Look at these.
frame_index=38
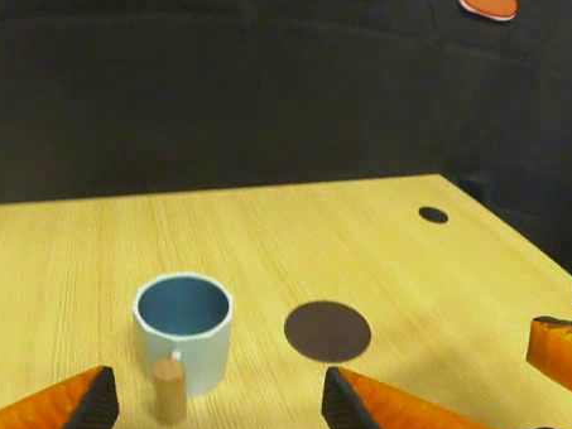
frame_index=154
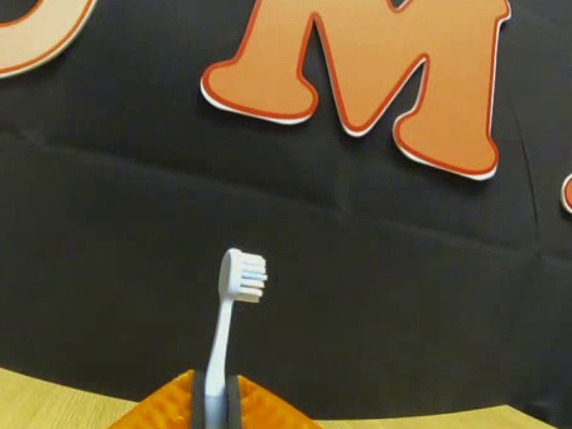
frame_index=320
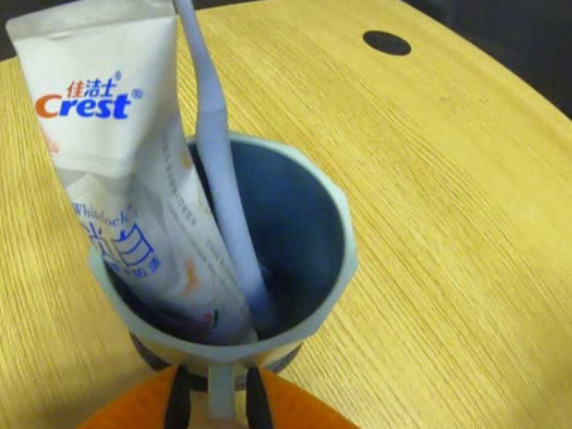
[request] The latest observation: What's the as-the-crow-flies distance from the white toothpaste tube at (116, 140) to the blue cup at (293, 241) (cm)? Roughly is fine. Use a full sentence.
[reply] From the white toothpaste tube at (116, 140) to the blue cup at (293, 241) it is 11 cm.
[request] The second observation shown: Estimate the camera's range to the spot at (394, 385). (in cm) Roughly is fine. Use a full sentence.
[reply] Measured from the camera, the spot at (394, 385) is 51 cm away.
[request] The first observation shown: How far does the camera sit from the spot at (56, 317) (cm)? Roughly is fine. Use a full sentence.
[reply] As far as I can tell, the spot at (56, 317) is 32 cm from the camera.
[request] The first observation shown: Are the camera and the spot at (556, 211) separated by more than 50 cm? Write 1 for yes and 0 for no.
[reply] 1
